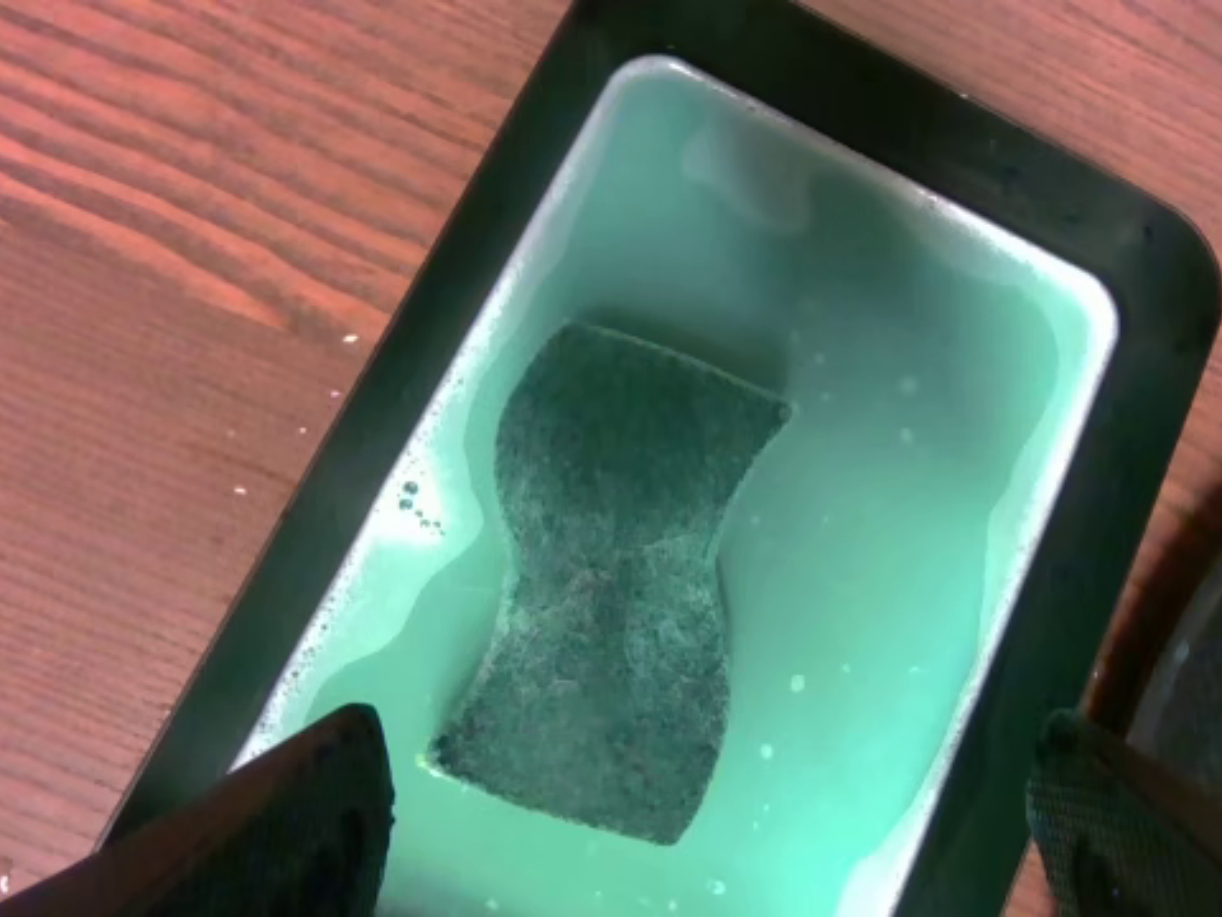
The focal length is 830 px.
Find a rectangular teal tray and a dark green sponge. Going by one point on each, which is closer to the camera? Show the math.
Rectangular teal tray: pixel (1062, 332), depth: about 24.7 cm
Dark green sponge: pixel (617, 574), depth: about 19.4 cm
Depths: 19.4 < 24.7
Closer: dark green sponge
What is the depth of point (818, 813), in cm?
22.3
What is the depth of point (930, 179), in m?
0.242
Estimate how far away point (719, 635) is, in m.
0.206
